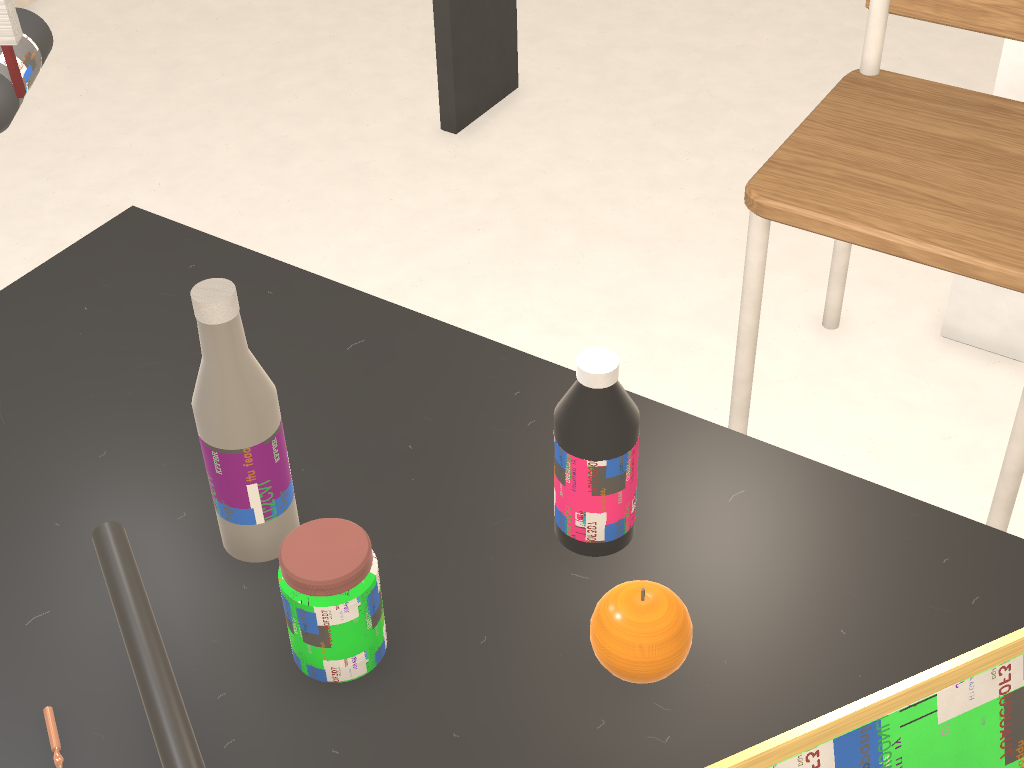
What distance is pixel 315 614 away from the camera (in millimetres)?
899

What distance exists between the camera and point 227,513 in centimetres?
101.3

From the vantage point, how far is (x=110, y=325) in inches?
50.34

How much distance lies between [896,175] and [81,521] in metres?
1.147

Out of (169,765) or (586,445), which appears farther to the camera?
(586,445)

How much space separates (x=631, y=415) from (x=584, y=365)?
5.4 cm

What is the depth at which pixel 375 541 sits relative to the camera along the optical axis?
41.53 inches

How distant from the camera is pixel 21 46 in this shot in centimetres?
133.0

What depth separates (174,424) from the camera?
116.7 centimetres

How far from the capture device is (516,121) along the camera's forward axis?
9.353 ft

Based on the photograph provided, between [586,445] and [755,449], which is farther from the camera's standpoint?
[755,449]

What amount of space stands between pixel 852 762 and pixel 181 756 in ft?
1.429

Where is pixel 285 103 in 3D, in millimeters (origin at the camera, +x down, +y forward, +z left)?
(-599, 2936, 484)

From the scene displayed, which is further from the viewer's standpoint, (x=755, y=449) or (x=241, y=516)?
(x=755, y=449)

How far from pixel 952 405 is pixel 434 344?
1156 mm

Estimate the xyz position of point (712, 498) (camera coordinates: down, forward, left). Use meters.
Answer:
(0.090, 1.082, -0.158)

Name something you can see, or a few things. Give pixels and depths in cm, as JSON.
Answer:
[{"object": "jar", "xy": [332, 600], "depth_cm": 89.5}]

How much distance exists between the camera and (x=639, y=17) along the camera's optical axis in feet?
10.576
